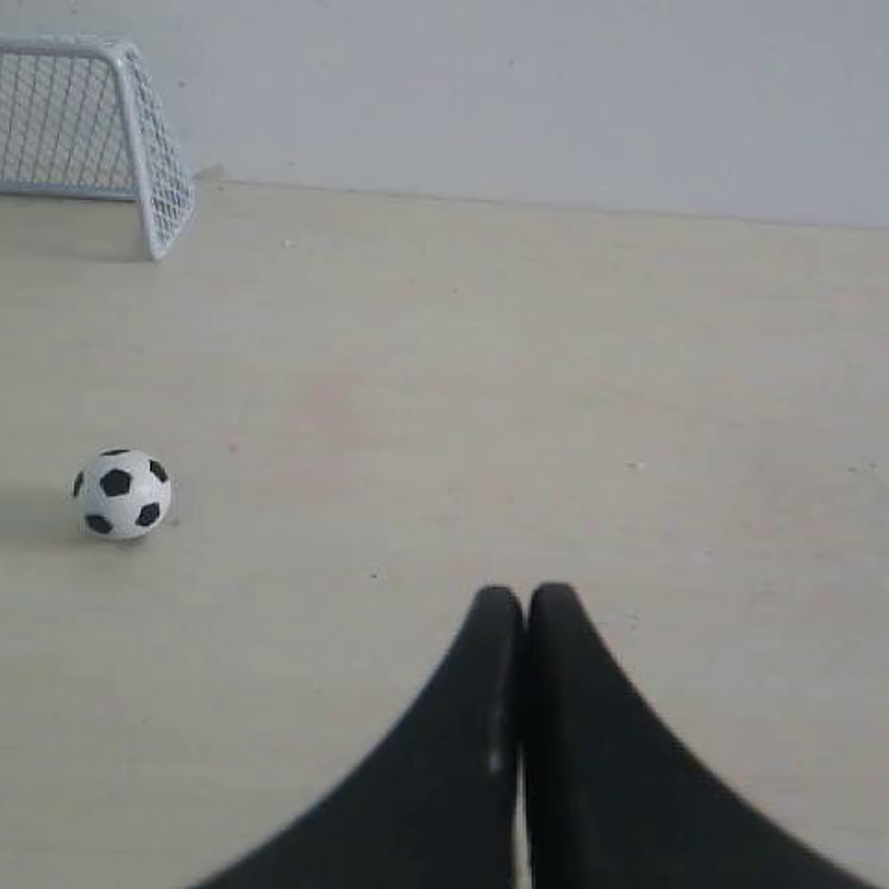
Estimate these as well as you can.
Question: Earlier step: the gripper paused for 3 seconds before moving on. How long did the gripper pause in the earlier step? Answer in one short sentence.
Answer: The gripper paused for 3 seconds.

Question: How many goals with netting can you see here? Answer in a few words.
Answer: Just one goal

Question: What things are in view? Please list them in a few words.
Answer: Soccer ball, small goal, black gripper fingers, pale surface, wall

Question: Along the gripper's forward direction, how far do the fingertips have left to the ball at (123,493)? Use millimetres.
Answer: approximately 217 mm

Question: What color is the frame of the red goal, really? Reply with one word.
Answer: White

